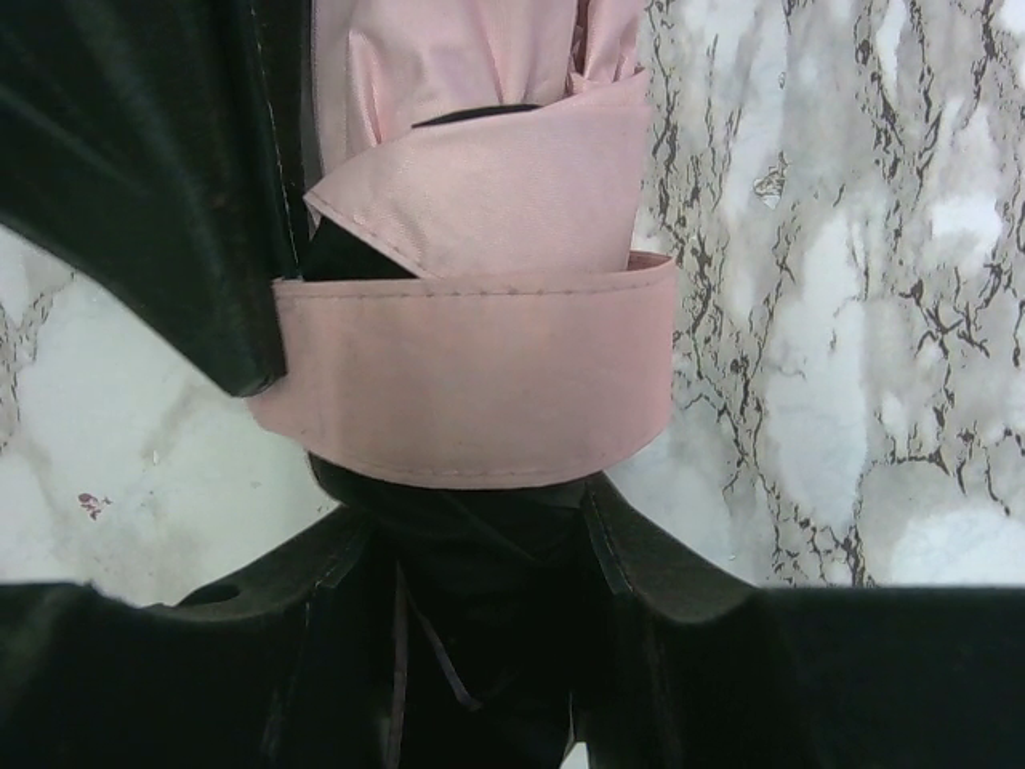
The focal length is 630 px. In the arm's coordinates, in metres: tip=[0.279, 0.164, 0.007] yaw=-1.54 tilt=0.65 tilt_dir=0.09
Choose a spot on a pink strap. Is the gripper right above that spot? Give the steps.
Pink strap: at (465, 377)
Where the gripper would land: (491, 471)
Error right in the picture ~ 0.001 m
Error up in the picture ~ 0.034 m
Picture right, in the arm's axes = (cos(yaw), sin(yaw)) = (cos(-1.54), sin(-1.54)) = (0.031, -1.000)
Picture up, in the arm's axes = (-sin(yaw), cos(yaw)) = (1.000, 0.031)
Move = error right * picture right + error up * picture up = 0.001 * (0.031, -1.000) + 0.034 * (1.000, 0.031) = (0.034, 0.000) m
New position = tip + move = (0.279, 0.164) + (0.034, 0.000) = (0.313, 0.164) m
Length of the move = sqrt(0.034**2 + 0.000**2) = 0.034 m
Lined up (within 0.02 m)? 0.034 >= 0.02, so no
